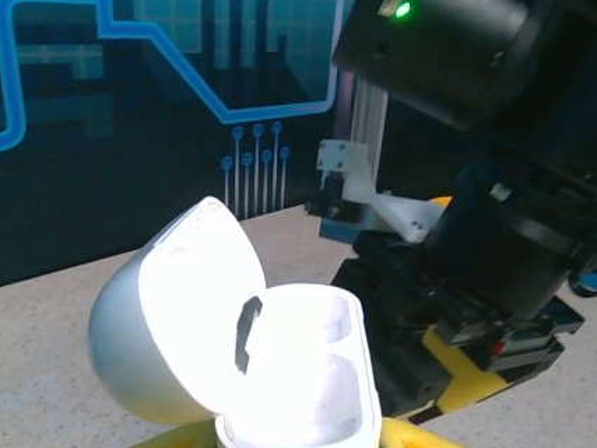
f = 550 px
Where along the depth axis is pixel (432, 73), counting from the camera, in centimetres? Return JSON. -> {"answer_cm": 18.6}
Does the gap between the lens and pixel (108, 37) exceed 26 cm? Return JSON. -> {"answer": true}
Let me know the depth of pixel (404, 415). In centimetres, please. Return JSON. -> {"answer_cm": 21.9}
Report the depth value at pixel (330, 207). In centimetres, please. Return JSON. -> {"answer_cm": 28.0}
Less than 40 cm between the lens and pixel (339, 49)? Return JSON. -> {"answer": true}
